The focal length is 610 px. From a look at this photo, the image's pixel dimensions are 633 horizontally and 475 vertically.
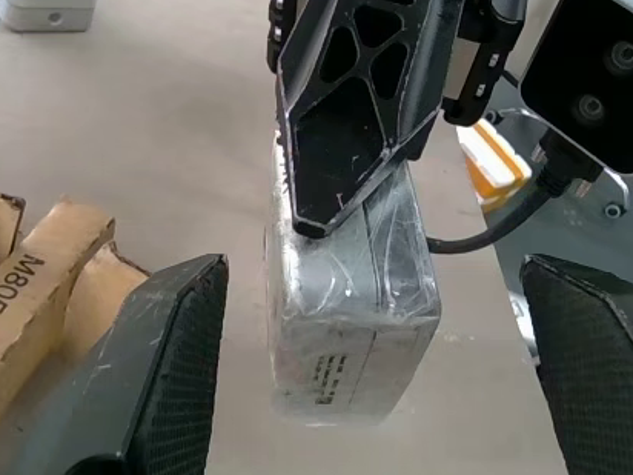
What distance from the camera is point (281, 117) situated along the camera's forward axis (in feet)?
0.324

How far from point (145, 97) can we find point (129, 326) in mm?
196

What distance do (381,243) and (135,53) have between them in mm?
217

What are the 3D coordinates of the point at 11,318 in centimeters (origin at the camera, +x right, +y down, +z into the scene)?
(-7.2, 1.9, 14.2)

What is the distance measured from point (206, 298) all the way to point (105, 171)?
13.9cm

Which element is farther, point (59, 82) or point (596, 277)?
point (59, 82)

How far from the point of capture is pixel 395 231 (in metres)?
0.097

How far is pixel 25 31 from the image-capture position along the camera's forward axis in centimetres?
25.3

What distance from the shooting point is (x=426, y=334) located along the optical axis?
0.093 m

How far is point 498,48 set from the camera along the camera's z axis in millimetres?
137

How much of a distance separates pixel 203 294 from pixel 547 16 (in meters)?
0.113

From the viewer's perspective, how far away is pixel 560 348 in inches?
3.74

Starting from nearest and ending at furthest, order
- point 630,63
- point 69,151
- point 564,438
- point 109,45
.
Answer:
1. point 564,438
2. point 630,63
3. point 69,151
4. point 109,45

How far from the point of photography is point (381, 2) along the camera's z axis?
0.333 ft

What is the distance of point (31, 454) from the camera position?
6.0cm

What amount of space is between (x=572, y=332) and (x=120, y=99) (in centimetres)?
21.3

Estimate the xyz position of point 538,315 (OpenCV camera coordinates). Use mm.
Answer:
(38, 14, 105)

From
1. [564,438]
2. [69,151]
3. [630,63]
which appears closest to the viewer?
[564,438]

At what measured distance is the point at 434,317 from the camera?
0.091m

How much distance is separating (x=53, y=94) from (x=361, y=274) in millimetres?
191

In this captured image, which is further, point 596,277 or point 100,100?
point 100,100

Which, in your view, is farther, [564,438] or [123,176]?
[123,176]

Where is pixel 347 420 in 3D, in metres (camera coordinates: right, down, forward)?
(0.006, 0.034, 0.114)
